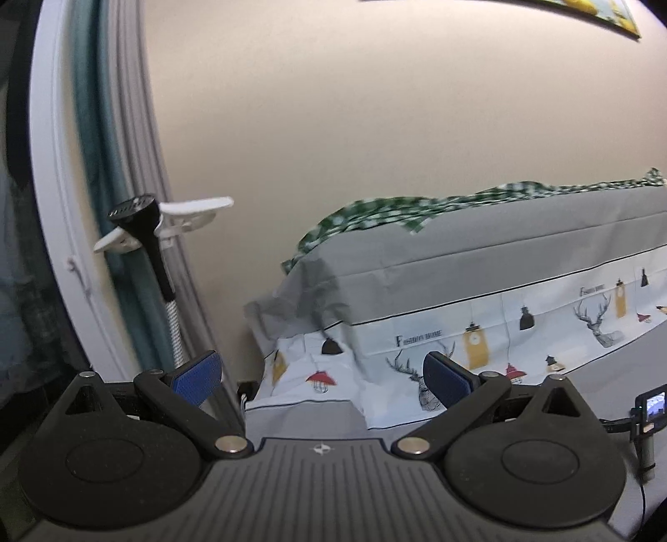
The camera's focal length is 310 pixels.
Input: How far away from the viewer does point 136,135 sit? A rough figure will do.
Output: It's about 770 millimeters away.
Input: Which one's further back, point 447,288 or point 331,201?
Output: Point 331,201 is the more distant one.
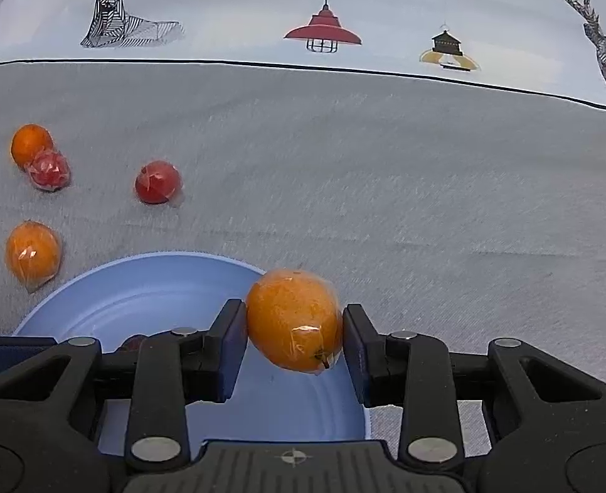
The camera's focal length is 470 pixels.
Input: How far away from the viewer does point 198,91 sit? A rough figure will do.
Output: It's about 409 millimeters away.
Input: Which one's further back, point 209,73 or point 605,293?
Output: Point 209,73 is the more distant one.
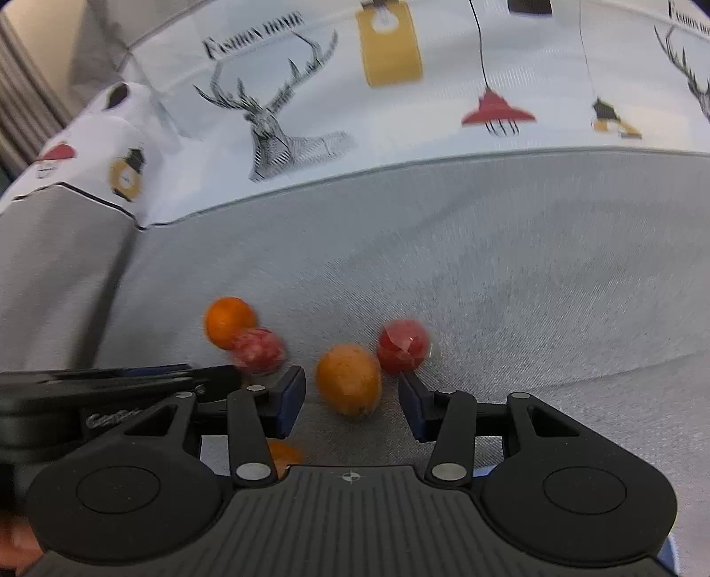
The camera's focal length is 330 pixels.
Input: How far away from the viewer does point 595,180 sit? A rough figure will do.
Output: It's about 212 millimeters away.
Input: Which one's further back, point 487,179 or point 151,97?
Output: Point 151,97 is the more distant one.
